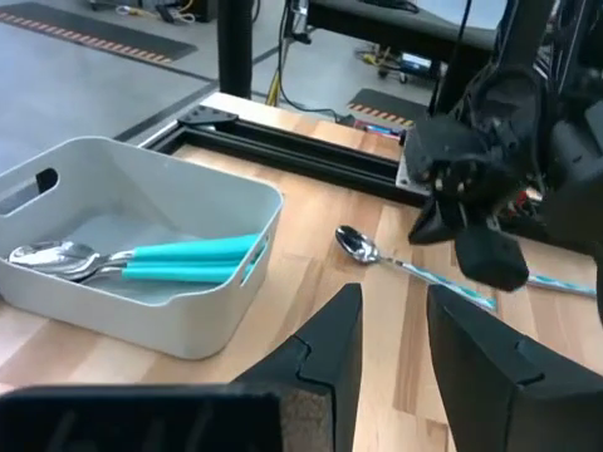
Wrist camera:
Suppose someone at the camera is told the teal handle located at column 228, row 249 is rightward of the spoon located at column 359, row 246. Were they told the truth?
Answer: no
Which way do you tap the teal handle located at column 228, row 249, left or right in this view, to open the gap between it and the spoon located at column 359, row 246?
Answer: left
